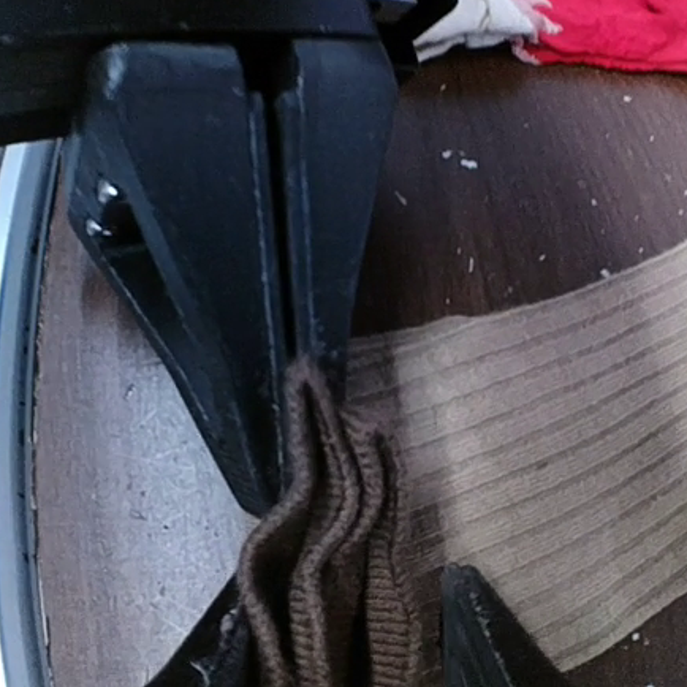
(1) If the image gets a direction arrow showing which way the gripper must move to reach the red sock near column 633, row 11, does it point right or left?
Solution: right
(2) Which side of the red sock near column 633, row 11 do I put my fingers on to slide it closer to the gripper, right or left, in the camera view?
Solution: right
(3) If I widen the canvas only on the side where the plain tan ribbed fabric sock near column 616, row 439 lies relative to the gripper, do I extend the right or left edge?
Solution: right
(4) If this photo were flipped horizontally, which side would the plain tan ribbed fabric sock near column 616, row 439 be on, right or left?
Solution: left
